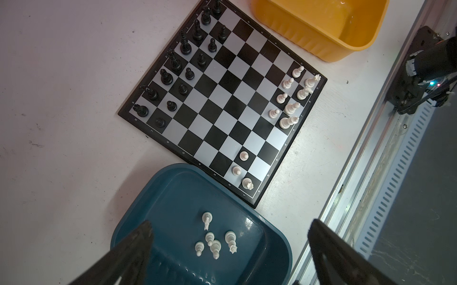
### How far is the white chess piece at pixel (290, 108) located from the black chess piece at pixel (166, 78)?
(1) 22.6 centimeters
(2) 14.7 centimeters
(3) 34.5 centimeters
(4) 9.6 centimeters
(1) 22.6 centimeters

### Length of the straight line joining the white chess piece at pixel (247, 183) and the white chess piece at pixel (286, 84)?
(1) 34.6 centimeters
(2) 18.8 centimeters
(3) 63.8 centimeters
(2) 18.8 centimeters

